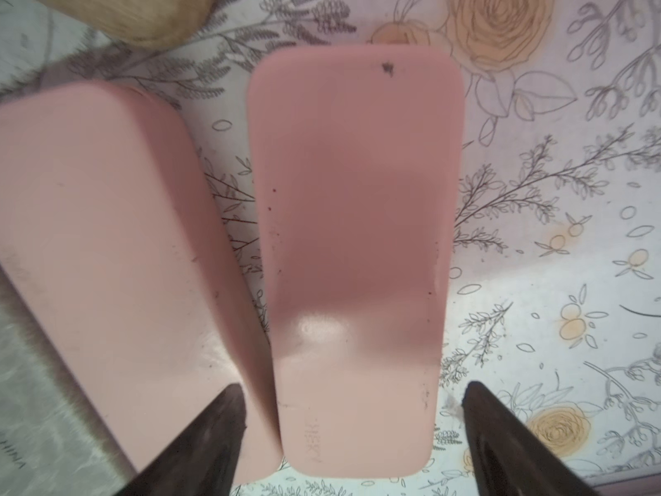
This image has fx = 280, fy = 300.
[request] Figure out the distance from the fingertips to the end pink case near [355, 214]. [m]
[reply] 0.060 meters
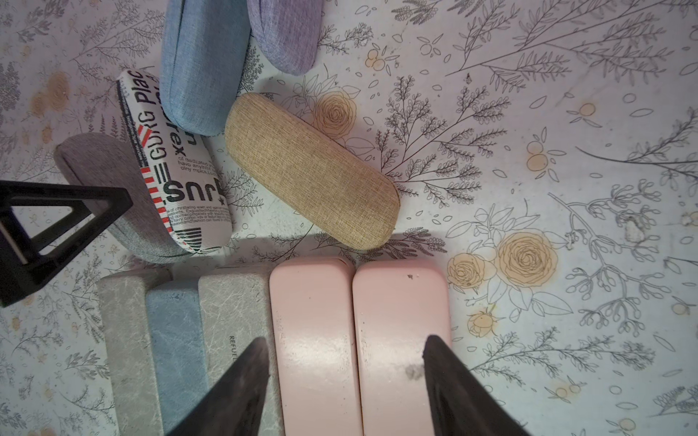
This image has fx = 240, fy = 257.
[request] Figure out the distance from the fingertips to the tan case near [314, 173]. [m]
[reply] 0.122 meters
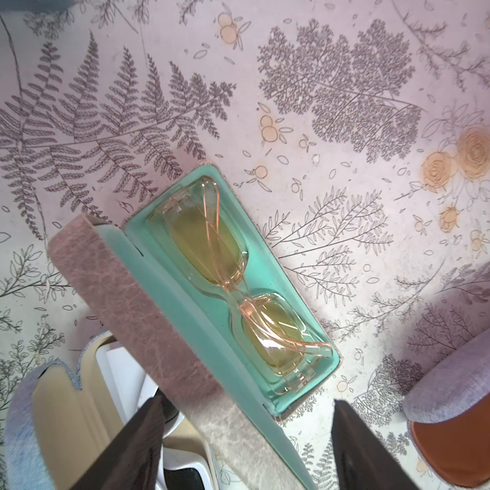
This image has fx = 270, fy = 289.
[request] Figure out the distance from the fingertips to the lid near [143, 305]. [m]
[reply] 0.052 meters
